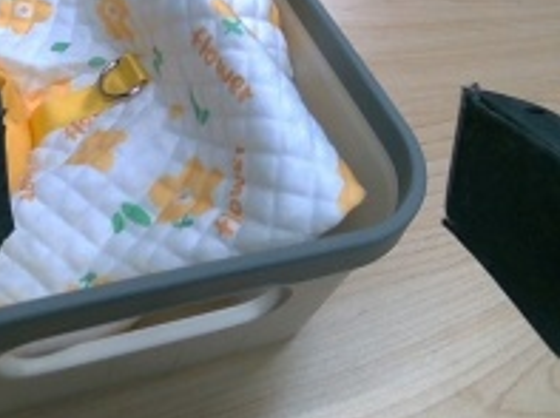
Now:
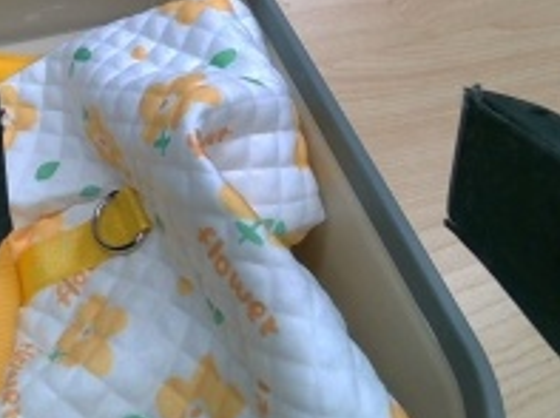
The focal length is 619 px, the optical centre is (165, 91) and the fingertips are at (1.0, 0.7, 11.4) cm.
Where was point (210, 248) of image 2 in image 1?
[201, 46]
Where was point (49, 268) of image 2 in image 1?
[58, 118]
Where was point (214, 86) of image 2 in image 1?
out of view
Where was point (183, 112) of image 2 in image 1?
out of view
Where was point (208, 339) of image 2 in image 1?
[195, 145]
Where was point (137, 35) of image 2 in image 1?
out of view
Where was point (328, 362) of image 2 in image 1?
[290, 118]
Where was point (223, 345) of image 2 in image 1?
[207, 142]
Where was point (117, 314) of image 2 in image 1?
[118, 134]
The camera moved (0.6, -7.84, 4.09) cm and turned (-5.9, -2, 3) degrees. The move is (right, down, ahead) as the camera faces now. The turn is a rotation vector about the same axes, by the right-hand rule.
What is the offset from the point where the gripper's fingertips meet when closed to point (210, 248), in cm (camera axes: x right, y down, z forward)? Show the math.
Match in image 1: (201, 46)
Lens distortion: small
Without the rotation = (201, 46) rotated by (5.9, 2, -3) degrees = (219, -21)
Shift in y = -21 - 248 = -269 px
Pixels from centre = -21 - 91 = -112 px
Depth = (focal length * move down - pixels from centre * move ahead) / shift = (619 * (-7.84) - (-112) * 4.09) / (-269) = (-4852.96 - (-458.08)) / (-269) = -4394.88 / (-269) = 16.3 cm
Right of the camera = (x - centre x) * depth / focal length = (210 - 165) * 16.3 / 619 = 1.2 cm
Down from the camera = (y - centre y) * depth / focal length = (248 - 91) * 16.3 / 619 = 4.1 cm
From the fingertips = (right, down, depth) - fingertips = (1.2, 4.1, 16.3) - (1.0, 0.7, 11.4) = (0.2, 3.4, 4.9) cm
Would closing now pinch that exact spot? no
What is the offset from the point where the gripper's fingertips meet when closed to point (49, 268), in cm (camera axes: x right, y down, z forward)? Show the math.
Match in image 1: (58, 118)
Lens distortion: small
Without the rotation = (58, 118) rotated by (5.9, 2, -3) degrees = (80, 59)
Shift in y = 59 - 268 = -209 px
Pixels from centre = 59 - 91 = -32 px
Depth = (focal length * move down - pixels from centre * move ahead) / shift = (619 * (-7.84) - (-32) * 4.09) / (-209) = (-4852.96 - (-130.88)) / (-209) = -4722.08 / (-209) = 22.6 cm
Right of the camera = (x - centre x) * depth / focal length = (49 - 165) * 22.6 / 619 = -4.2 cm
Down from the camera = (y - centre y) * depth / focal length = (268 - 91) * 22.6 / 619 = 6.5 cm
From the fingertips = (right, down, depth) - fingertips = (-4.2, 6.5, 22.6) - (1.0, 0.7, 11.4) = (-5.2, 5.8, 11.2) cm
Would closing now pinch that exact spot? no
